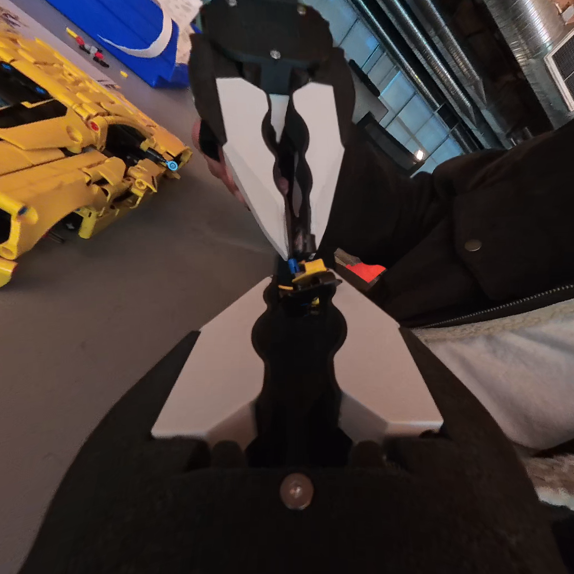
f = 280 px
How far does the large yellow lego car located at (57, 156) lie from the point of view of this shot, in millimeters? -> Approx. 167 millimeters
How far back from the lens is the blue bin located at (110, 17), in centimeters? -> Approx. 45.3 centimeters
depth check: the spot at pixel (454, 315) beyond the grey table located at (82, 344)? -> Yep
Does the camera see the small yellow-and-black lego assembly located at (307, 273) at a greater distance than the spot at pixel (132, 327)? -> Nope
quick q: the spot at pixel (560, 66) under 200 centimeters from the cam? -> Nope
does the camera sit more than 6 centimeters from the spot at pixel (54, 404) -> Yep
